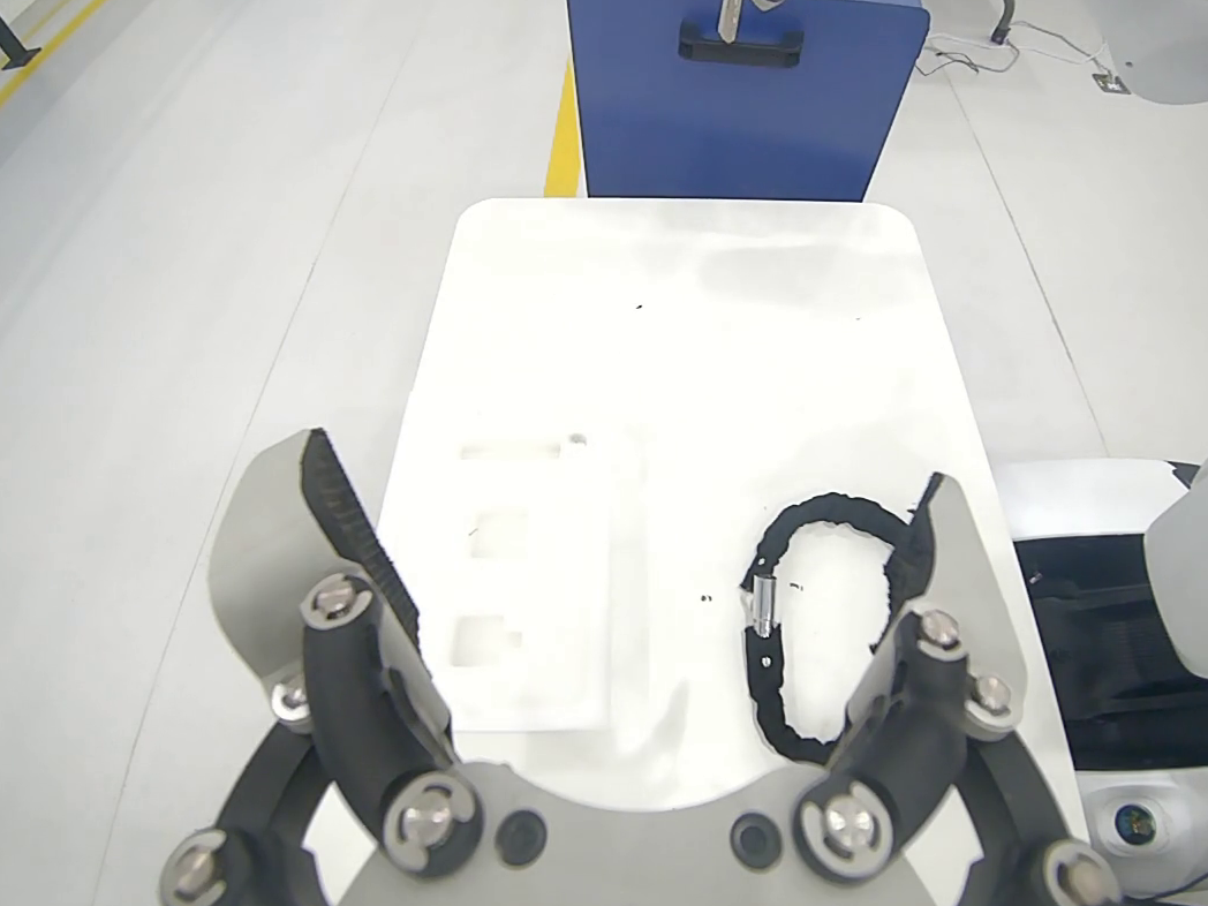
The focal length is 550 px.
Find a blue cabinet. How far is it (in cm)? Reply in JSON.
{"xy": [745, 121], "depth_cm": 69.2}
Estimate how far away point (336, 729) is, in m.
0.071
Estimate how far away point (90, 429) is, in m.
1.274
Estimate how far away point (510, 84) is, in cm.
191.5
